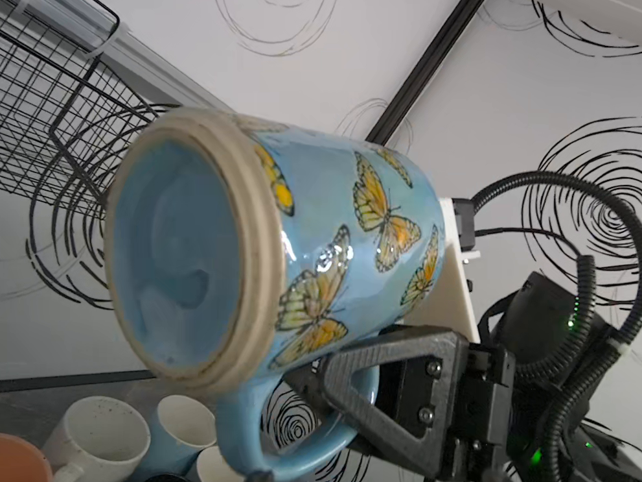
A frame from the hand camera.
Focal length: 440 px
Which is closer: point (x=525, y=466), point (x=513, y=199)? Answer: Point (x=525, y=466)
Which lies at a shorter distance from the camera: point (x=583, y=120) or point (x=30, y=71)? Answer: Point (x=30, y=71)
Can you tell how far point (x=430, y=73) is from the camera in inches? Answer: 34.2 inches
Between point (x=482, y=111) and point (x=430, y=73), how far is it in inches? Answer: 5.4 inches
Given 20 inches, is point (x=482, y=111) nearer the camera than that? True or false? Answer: False
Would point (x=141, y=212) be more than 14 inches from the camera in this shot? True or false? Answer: False
